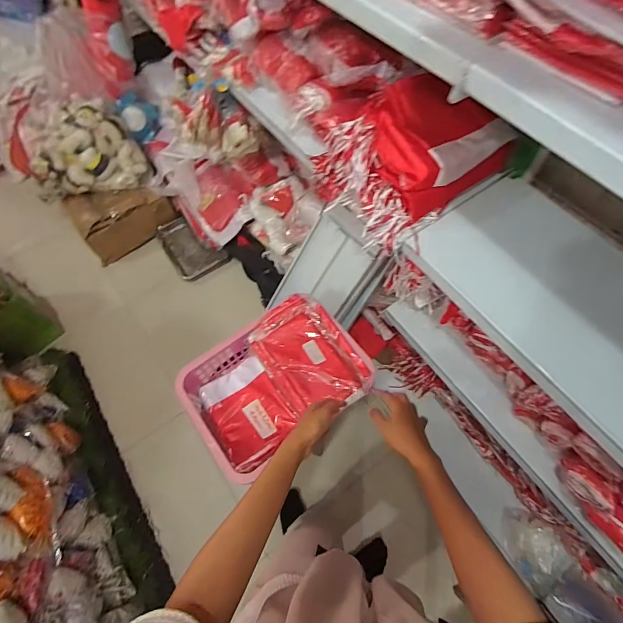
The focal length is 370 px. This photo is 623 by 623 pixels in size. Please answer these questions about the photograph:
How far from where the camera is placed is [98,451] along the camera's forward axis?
51.21 inches

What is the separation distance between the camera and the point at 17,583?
86.7 cm

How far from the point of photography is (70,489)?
3.719 ft

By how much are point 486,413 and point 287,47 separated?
1.087 metres

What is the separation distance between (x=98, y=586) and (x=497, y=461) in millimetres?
1205

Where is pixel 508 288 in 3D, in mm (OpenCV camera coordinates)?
(395, -46, 738)

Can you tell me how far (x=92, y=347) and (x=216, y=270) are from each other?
1.965 feet

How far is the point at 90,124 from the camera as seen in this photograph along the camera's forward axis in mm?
1514

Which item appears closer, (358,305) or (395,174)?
(395,174)

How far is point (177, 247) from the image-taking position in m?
1.815

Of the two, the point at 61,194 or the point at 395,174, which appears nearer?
the point at 395,174

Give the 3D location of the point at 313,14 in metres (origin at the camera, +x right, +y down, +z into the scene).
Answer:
(0.005, -0.655, 0.810)

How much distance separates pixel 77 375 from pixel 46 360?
0.475 feet

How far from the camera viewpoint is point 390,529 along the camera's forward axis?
119.1cm

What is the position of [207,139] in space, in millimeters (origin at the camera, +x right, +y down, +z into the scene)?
(-331, -549, 1173)

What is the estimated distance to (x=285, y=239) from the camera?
4.426 feet

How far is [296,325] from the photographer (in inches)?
35.49

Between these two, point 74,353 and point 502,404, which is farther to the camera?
point 74,353

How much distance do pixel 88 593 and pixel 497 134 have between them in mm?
1509

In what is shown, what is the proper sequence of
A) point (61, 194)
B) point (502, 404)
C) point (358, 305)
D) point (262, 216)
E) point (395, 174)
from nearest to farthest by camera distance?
point (395, 174), point (502, 404), point (358, 305), point (262, 216), point (61, 194)

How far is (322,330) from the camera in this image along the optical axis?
90.0 cm

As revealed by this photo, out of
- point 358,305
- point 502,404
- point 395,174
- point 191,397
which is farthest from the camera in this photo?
point 358,305

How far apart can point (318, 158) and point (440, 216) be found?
1.072ft
